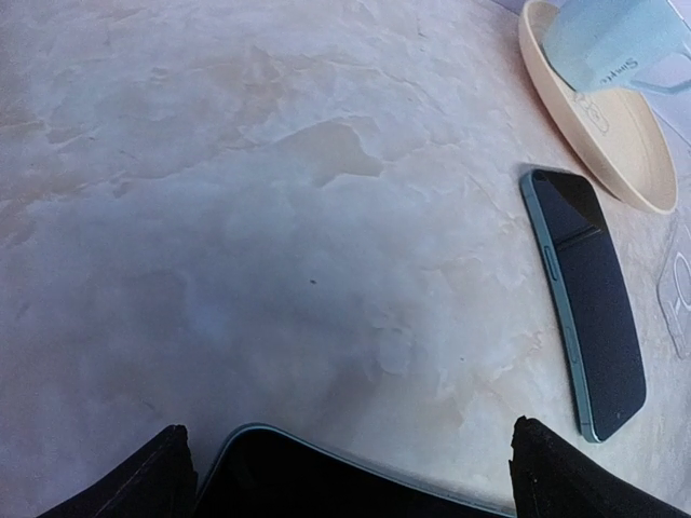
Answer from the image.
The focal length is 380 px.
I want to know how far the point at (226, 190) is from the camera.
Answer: 125 millimetres
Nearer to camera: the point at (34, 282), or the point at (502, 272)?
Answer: The point at (34, 282)
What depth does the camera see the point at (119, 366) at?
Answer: 97 millimetres
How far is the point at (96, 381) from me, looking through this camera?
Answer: 93 millimetres
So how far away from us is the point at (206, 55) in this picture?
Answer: 137 millimetres
